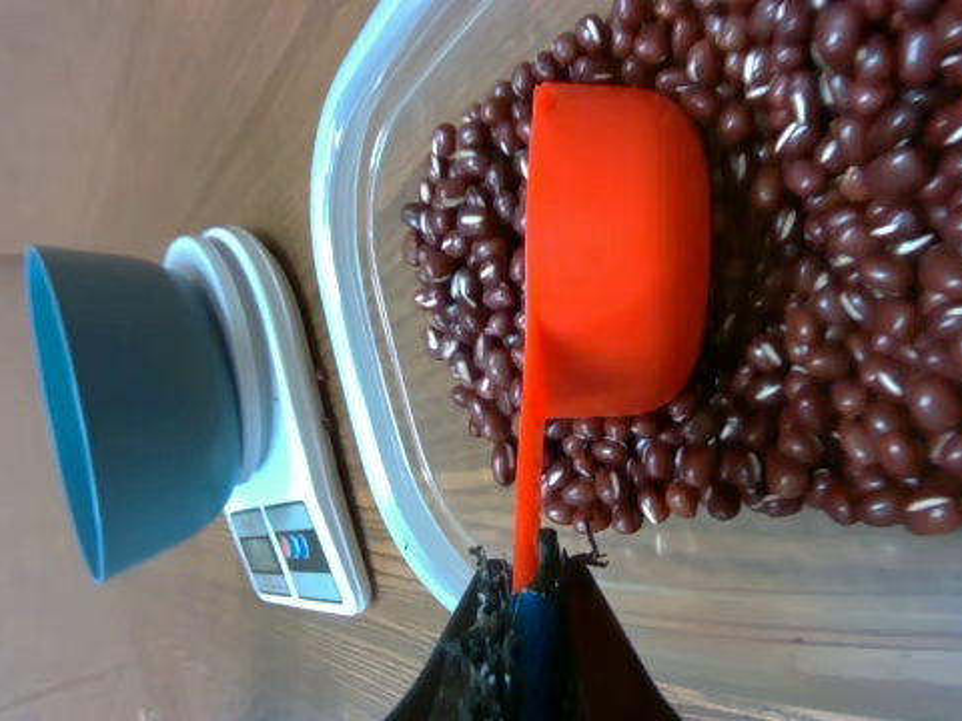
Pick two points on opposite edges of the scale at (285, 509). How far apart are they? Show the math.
Real size ≈ 21.1 cm
Edge pixels: (215, 229), (313, 610)
Size in the image = √((313 - 215)² + (610 - 229)²) = 393 px
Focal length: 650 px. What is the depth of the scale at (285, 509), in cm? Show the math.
Depth = focal length × real size / size in the image = 650 × 21.1 / 393 = 34.9 cm
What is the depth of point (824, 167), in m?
0.096
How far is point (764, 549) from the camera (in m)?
0.161
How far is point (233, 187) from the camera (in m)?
0.393
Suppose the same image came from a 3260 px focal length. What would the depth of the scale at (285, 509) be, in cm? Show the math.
Depth = focal length × real size / size in the image = 3260 × 21.1 / 393 = 175.0 cm
